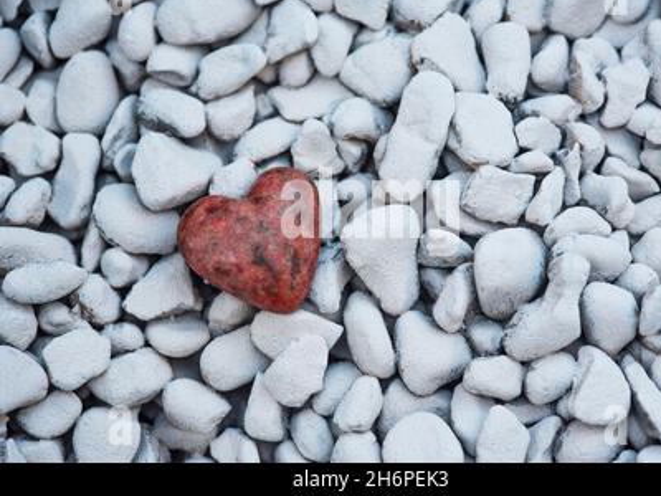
Input: Estimate depth: the small stone @ (x=513, y=276).
1) 1.845 metres
2) 0.940 metres
3) 0.479 metres
Output: 3
Input: Tell me the width of the red heart-shaped stone @ (x=256, y=240) in the real world.
1) 0.009 metres
2) 0.019 metres
3) 0.004 metres
4) 0.041 metres
Output: 4
Input: The red heart-shaped stone @ (x=256, y=240) is how far from the camera?
1) 0.472 metres
2) 1.016 metres
Output: 1
Input: Let's figure out how wide the small stone @ (x=513, y=276) is.
1) 0.022 metres
2) 0.041 metres
Output: 1
